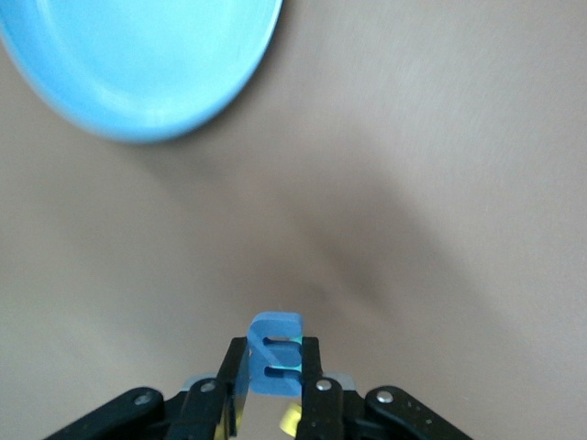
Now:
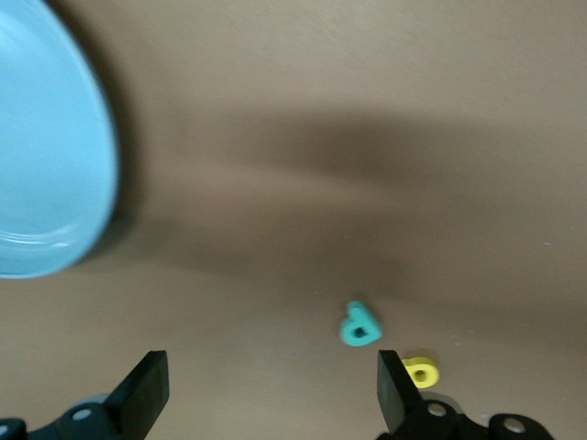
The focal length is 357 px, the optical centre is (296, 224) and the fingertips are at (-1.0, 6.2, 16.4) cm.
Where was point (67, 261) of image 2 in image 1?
[118, 131]
